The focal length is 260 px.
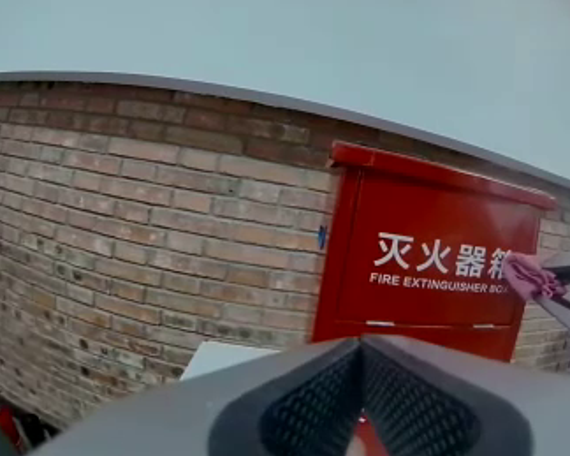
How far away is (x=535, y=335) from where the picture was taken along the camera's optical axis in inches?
29.30

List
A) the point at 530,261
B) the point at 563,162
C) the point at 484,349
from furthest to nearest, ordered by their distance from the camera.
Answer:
the point at 563,162 → the point at 484,349 → the point at 530,261

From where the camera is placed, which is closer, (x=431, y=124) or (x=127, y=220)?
(x=431, y=124)

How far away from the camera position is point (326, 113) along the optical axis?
2.071 ft

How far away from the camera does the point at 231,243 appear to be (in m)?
0.763

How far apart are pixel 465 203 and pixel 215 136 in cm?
65.9

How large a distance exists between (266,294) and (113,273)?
476mm

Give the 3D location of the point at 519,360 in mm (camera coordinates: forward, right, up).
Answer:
(758, 911, -580)

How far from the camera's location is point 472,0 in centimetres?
50.8

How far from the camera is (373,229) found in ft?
1.015

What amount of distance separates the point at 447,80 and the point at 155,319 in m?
1.087

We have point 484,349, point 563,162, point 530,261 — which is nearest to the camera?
point 530,261

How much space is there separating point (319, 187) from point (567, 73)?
3.308 feet

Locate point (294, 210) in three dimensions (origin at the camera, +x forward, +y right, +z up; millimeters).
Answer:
(745, 26, 49)

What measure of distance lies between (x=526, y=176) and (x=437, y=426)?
3.460 ft

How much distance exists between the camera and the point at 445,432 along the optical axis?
56 millimetres

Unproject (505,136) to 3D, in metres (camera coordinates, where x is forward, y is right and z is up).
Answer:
(0.556, 0.615, 0.261)

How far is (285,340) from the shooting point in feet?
2.578

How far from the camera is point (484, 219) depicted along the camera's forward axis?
0.951 feet

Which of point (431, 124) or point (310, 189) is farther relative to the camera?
point (310, 189)

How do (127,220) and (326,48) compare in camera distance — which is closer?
(326,48)

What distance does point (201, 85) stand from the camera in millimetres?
610

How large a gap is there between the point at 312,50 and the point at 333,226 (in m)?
0.495
